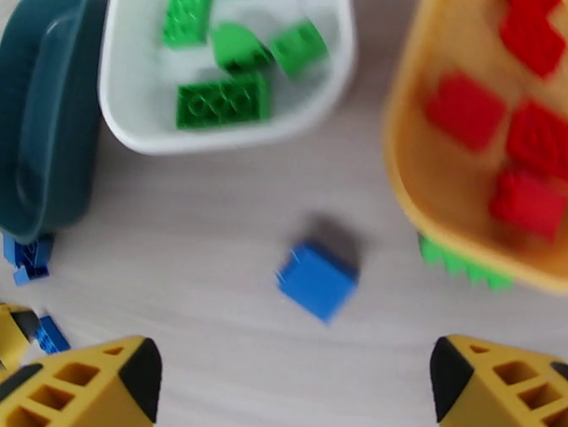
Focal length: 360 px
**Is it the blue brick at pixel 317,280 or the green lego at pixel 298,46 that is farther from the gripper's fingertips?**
the green lego

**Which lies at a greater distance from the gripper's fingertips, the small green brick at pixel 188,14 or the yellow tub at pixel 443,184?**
the small green brick

